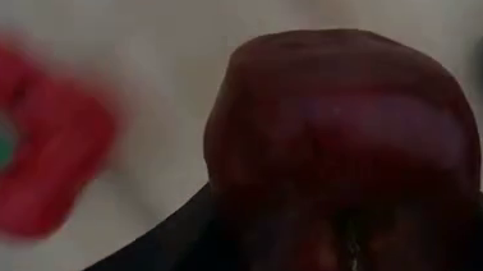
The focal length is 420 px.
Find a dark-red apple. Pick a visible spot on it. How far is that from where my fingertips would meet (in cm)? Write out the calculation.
Where the fingertips would meet: pixel (344, 195), depth ~ 10.9 cm
Dark-red apple: pixel (344, 150), depth ~ 6.9 cm
Forward = object depth - fingertip depth = 6.9 - 10.9 = -4.0 cm
Right of the fingertips ~ -0.4 cm
Down from the fingertips ~ -1.4 cm
Distance = sqrt(forward**2 + right**2 + down**2) = sqrt((-4.0)**2 + (-0.4)**2 + (-1.4)**2) = 4.3 cm
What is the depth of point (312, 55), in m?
0.076
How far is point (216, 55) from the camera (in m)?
0.218
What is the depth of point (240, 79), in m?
0.075
